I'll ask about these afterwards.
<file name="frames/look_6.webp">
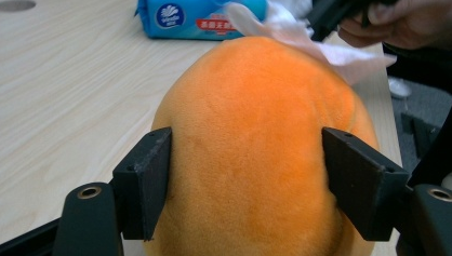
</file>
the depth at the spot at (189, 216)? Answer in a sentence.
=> From the viewpoint of this photo, the spot at (189, 216) is 7.9 centimetres away.
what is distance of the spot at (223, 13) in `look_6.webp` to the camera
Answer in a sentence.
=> The range from the camera to the spot at (223, 13) in `look_6.webp` is 29.0 centimetres.
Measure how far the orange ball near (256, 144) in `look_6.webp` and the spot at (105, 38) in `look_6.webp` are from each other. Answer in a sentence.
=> From the orange ball near (256, 144) in `look_6.webp` to the spot at (105, 38) in `look_6.webp` it is 29.5 centimetres.
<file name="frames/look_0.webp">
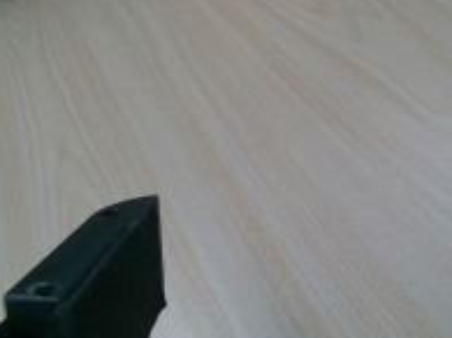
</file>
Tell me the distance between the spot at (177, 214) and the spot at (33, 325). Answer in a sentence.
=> The straight-line distance between the spot at (177, 214) and the spot at (33, 325) is 15.5 centimetres.
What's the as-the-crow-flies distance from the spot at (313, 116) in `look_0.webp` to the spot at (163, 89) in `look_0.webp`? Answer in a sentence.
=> Taking depth into account, the spot at (313, 116) in `look_0.webp` and the spot at (163, 89) in `look_0.webp` are 9.3 centimetres apart.
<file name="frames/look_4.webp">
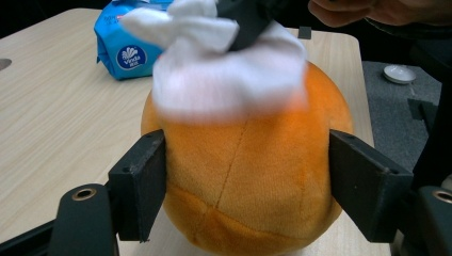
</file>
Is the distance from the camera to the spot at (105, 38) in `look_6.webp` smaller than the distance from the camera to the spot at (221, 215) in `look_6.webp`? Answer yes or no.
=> No.
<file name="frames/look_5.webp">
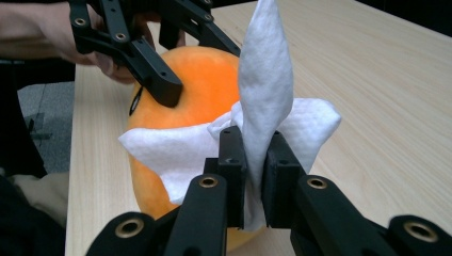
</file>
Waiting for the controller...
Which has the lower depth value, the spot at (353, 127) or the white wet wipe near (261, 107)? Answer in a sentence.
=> Of the white wet wipe near (261, 107) and the spot at (353, 127), the one nearer the lens is the white wet wipe near (261, 107).
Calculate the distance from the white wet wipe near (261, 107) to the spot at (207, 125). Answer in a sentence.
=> Measured in 3D, the distance from the white wet wipe near (261, 107) to the spot at (207, 125) is 3.6 centimetres.
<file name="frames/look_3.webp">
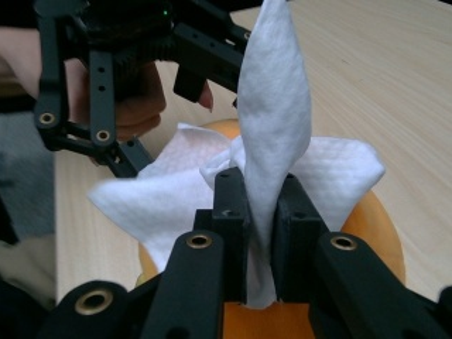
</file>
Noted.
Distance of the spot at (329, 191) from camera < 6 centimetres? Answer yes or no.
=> No.
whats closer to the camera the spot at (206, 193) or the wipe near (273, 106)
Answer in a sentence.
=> Looking at the spot at (206, 193) and the wipe near (273, 106), the camera sits closer to the wipe near (273, 106).
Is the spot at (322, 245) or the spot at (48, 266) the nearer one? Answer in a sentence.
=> Of the spot at (322, 245) and the spot at (48, 266), the lower depth value goes to the spot at (322, 245).
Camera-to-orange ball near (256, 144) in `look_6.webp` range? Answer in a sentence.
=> The distance between the lens and the orange ball near (256, 144) in `look_6.webp` is 8.2 centimetres.
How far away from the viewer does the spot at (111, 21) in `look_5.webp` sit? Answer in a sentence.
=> The spot at (111, 21) in `look_5.webp` has a depth from the camera of 14.0 centimetres.
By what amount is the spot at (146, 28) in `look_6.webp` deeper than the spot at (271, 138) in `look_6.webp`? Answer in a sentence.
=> The difference in camera distance, the spot at (146, 28) in `look_6.webp` minus the spot at (271, 138) in `look_6.webp`, is 21.0 centimetres.
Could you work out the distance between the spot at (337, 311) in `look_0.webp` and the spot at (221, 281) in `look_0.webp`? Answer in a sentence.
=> The distance from the spot at (337, 311) in `look_0.webp` to the spot at (221, 281) in `look_0.webp` is 4.6 centimetres.
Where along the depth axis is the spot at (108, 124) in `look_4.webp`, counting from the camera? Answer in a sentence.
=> The spot at (108, 124) in `look_4.webp` appears at a camera distance of 24.6 centimetres.
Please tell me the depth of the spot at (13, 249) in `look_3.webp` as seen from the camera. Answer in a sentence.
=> The spot at (13, 249) in `look_3.webp` appears at a camera distance of 31.0 centimetres.
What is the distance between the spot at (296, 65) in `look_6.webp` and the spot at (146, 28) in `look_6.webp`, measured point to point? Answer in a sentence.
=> The spot at (146, 28) in `look_6.webp` lies at a distance from the spot at (296, 65) in `look_6.webp` of about 25.3 centimetres.
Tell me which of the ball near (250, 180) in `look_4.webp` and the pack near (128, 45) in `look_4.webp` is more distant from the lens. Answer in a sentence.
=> Between the ball near (250, 180) in `look_4.webp` and the pack near (128, 45) in `look_4.webp`, the one lying at greater depth is the pack.
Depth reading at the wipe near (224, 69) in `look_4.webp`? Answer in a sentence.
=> Relative to the camera, the wipe near (224, 69) in `look_4.webp` sits at a depth of 9.2 centimetres.
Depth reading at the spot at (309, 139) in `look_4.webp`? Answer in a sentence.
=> The z-distance from the camera to the spot at (309, 139) in `look_4.webp` is 8.4 centimetres.
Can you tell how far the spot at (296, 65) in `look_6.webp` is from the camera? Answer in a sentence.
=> The spot at (296, 65) in `look_6.webp` sits 10.0 centimetres from the camera.
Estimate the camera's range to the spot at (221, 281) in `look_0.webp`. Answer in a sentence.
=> Along the camera's viewing axis, the spot at (221, 281) in `look_0.webp` is 19.2 centimetres out.
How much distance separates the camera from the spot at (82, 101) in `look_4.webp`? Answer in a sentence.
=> In camera coordinates, the spot at (82, 101) in `look_4.webp` has a depth of 27.6 centimetres.
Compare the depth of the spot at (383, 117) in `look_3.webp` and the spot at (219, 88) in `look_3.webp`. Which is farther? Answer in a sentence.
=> Of the two, the spot at (383, 117) in `look_3.webp` and the spot at (219, 88) in `look_3.webp`, the farther is the spot at (219, 88) in `look_3.webp`.
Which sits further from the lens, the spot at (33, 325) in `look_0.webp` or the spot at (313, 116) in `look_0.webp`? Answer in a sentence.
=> Of the spot at (313, 116) in `look_0.webp` and the spot at (33, 325) in `look_0.webp`, the one farther from the camera is the spot at (313, 116) in `look_0.webp`.
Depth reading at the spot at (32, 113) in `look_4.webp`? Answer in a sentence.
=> The photo places the spot at (32, 113) in `look_4.webp` at a depth of 26.4 centimetres.
